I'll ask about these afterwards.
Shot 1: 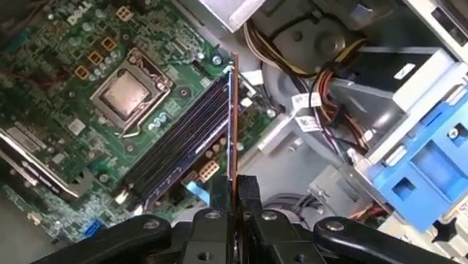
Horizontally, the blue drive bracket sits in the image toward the right.
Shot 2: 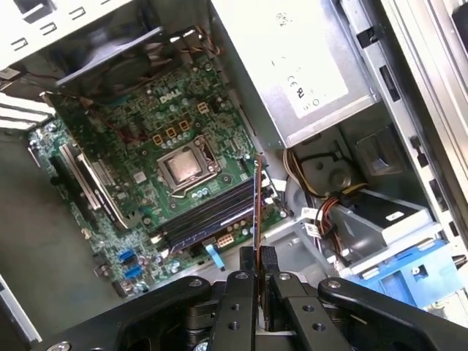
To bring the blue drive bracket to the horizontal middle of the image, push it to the left.
